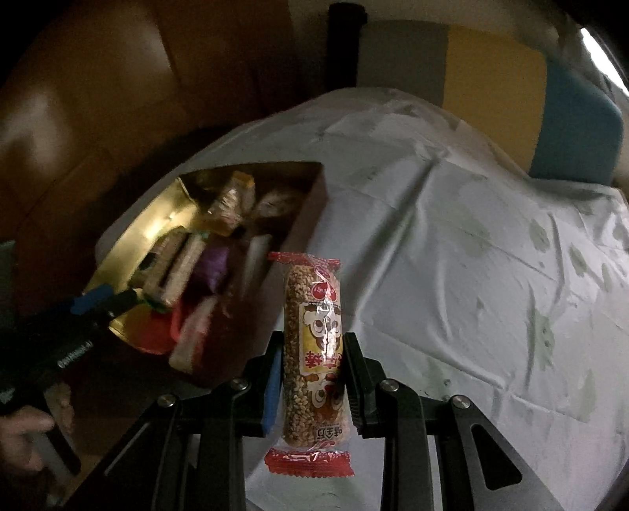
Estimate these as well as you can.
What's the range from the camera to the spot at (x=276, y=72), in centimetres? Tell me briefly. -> Looks like 91.8 cm.
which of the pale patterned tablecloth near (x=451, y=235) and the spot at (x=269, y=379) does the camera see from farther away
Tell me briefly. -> It would be the pale patterned tablecloth near (x=451, y=235).
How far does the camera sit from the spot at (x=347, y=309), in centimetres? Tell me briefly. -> The depth is 22.4 cm.
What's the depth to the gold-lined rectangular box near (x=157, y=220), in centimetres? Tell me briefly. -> I'd say 34.2 cm.
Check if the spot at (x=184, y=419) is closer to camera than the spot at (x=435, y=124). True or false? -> True.
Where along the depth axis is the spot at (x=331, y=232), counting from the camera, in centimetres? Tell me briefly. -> Depth: 28.7 cm.
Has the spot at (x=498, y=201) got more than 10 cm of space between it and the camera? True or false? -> True.
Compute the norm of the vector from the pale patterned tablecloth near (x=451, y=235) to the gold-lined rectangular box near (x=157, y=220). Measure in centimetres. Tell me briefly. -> About 44.2 cm, straight-line.
